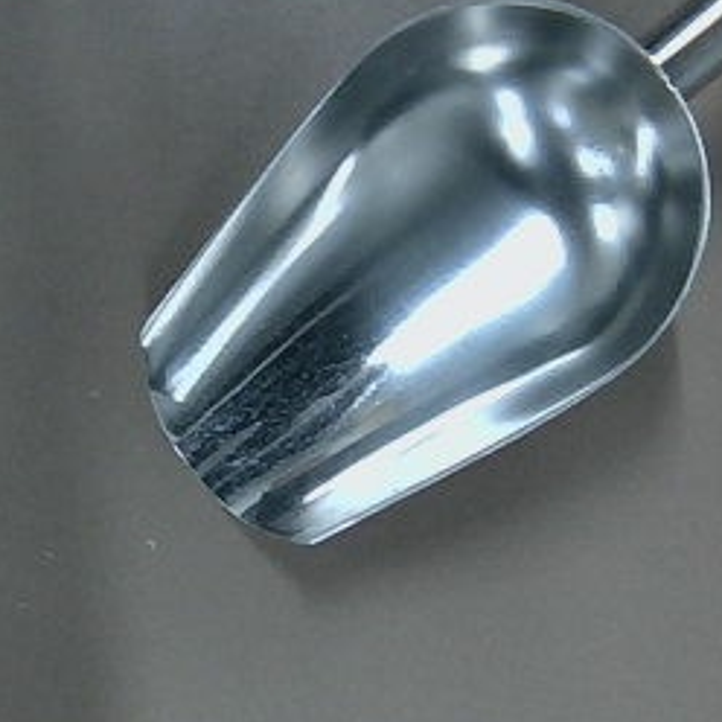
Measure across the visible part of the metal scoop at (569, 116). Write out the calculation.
True size: about 8.1 cm
Edges: (459, 6), (700, 247)
Size in the image = sqrt((700 - 459)^2 + (247 - 6)^2) = 341 px
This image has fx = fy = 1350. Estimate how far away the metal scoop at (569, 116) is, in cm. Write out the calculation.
Distance = focal length * true size / size in the image = 1350 * 8.1 / 341 = 32.1 cm
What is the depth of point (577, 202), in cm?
33.5
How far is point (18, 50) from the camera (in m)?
0.362
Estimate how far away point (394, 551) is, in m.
0.359
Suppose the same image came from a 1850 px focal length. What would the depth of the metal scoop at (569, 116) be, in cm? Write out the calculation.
Distance = focal length * true size / size in the image = 1850 * 8.1 / 341 = 43.9 cm
